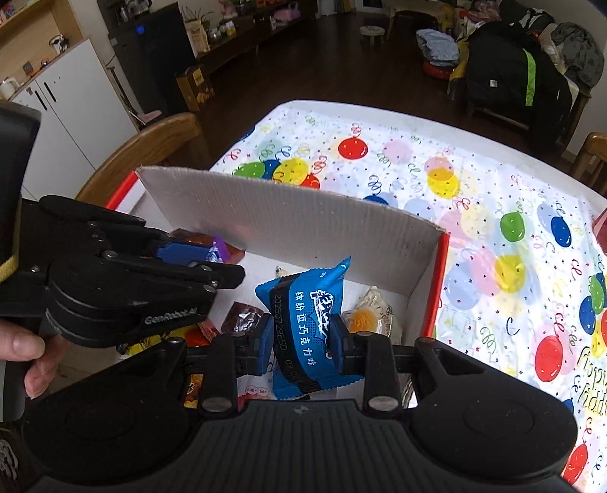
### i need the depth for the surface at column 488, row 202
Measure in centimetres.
~29.4 centimetres

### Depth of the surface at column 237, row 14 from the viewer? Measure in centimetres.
~207.6 centimetres

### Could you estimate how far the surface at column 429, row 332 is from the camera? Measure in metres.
~0.135 metres

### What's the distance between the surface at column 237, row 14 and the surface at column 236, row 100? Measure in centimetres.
~129.6 centimetres

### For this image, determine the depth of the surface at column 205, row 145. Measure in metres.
~0.539 metres

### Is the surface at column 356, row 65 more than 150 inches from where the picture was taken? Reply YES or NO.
NO

